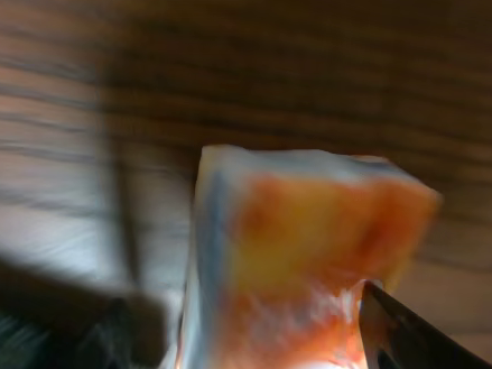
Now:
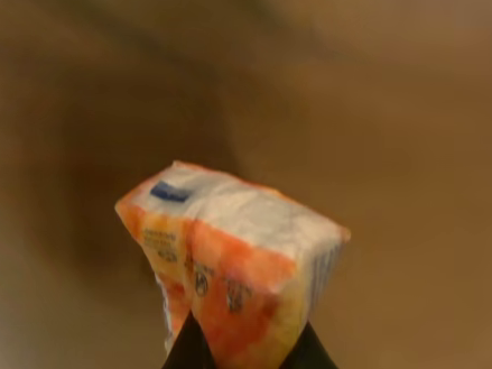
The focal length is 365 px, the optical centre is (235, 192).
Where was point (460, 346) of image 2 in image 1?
out of view
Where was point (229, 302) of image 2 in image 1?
moved
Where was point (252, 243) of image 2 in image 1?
moved
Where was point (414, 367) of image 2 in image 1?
out of view
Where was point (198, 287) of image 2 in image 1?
moved
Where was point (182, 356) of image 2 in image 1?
on the gripper
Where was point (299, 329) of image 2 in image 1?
on the gripper
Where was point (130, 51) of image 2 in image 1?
out of view
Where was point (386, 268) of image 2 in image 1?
out of view
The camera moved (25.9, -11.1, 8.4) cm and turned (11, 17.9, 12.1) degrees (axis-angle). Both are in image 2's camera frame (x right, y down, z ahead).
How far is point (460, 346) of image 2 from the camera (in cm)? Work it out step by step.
Match in image 1: out of view, so can't triangulate
Depth by eye ~ 25.1 cm
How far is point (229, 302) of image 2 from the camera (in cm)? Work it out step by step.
Match in image 1: it moved, so can't triangulate
Depth by eye ~ 6.9 cm
